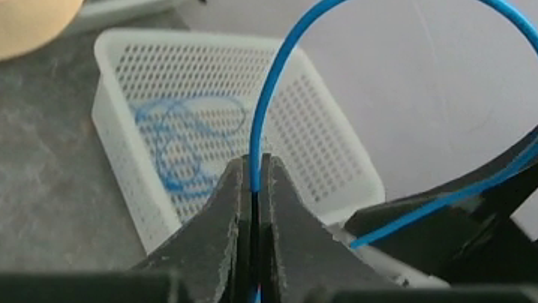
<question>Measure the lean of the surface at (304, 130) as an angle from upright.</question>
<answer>13 degrees</answer>
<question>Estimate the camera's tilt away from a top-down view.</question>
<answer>53 degrees</answer>
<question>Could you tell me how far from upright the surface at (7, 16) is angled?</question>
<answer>13 degrees</answer>
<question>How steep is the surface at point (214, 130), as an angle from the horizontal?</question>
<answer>1 degree</answer>
